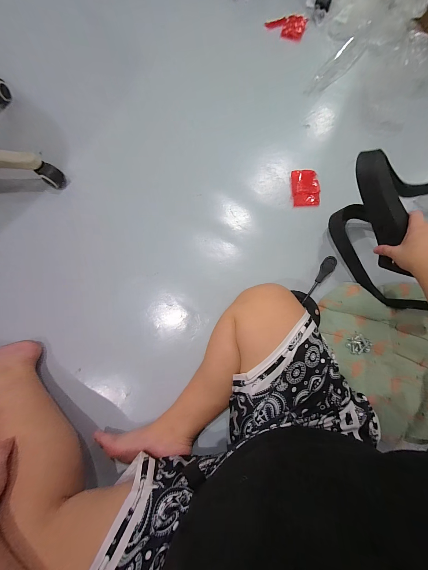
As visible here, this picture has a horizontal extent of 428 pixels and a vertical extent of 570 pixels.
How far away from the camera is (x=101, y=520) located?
1.082 feet

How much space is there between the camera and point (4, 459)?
13.31 inches

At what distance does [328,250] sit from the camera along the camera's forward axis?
0.580 meters

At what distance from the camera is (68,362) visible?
20.85 inches

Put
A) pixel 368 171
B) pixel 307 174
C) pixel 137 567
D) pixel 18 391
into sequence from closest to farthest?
pixel 137 567, pixel 368 171, pixel 18 391, pixel 307 174

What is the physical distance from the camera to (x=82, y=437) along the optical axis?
18.45 inches

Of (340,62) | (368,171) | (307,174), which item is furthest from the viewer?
(340,62)

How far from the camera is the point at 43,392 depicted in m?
0.477

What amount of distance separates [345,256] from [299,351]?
32.2 centimetres

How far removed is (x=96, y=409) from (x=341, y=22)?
1343 millimetres

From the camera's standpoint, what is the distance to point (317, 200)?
0.601 metres

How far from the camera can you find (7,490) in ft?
1.027

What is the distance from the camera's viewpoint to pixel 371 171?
40.1cm

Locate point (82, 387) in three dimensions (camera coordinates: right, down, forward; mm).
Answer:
(-314, 253, 512)

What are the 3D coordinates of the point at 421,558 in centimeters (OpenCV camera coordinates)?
(28.9, 38.2, 26.7)

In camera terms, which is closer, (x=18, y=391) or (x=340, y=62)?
(x=18, y=391)

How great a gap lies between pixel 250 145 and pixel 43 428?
1.066m

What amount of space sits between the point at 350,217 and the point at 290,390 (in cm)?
46.3

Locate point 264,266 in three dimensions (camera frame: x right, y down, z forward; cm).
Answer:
(15.3, -4.8, 64.3)

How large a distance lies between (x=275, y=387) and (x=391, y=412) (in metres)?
0.328

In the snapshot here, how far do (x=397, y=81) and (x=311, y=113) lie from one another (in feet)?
0.796

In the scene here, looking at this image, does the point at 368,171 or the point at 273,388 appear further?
the point at 368,171

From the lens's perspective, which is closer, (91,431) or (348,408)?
(348,408)
